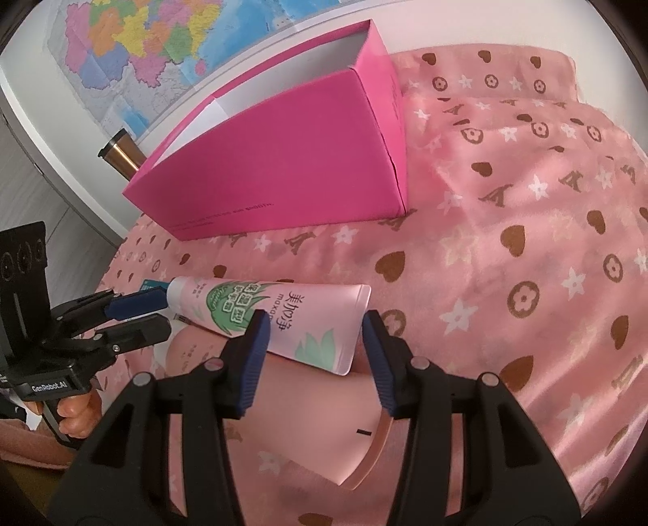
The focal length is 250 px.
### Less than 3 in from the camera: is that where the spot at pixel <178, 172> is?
No

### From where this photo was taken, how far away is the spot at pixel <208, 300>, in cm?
Close to 14.8 cm.

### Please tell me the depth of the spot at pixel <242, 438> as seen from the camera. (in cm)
Roughly 11.2 cm from the viewpoint.

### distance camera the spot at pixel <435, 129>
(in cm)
Roughly 19.7 cm.

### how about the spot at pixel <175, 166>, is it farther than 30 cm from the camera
No

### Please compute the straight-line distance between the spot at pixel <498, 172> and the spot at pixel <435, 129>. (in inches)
Close to 3.4 in.

